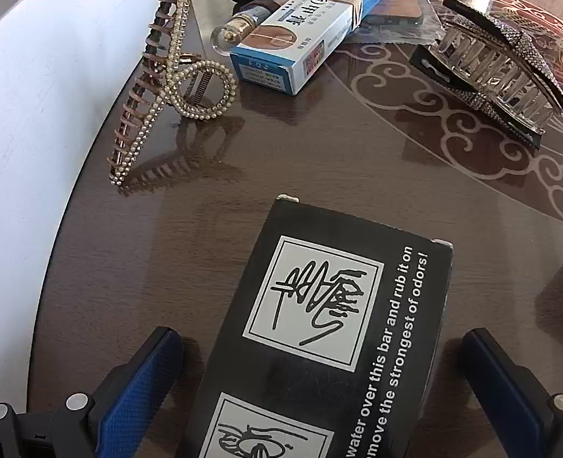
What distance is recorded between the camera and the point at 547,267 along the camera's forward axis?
11.4cm

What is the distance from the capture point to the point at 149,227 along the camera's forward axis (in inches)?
5.71

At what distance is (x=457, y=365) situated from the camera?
10.3 cm

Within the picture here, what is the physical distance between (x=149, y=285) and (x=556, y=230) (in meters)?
0.192

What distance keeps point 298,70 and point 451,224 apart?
10.9 cm

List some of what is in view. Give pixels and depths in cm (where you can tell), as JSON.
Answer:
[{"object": "flat plastic-wrapped pack", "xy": [405, 0], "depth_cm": 19.9}, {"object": "white partition", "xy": [6, 106]}, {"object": "blue-and-white carton", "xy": [317, 25], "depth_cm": 16.4}, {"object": "small bottle", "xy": [241, 25], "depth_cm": 17.6}, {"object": "black box", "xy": [327, 347], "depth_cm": 8.0}]

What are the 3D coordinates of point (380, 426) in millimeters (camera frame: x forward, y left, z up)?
(70, -24, -50)

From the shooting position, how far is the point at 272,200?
0.474ft

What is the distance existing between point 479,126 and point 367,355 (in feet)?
0.480

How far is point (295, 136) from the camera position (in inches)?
6.30

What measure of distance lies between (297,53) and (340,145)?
0.056m

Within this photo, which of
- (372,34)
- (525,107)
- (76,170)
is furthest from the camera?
(372,34)

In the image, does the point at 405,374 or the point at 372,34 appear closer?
the point at 405,374

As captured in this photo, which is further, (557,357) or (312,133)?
(312,133)

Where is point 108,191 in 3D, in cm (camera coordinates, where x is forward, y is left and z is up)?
(15.9, 9.3, 2.0)

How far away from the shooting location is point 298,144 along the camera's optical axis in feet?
0.517

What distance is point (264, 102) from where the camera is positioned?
0.174 meters

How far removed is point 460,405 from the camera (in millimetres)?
96
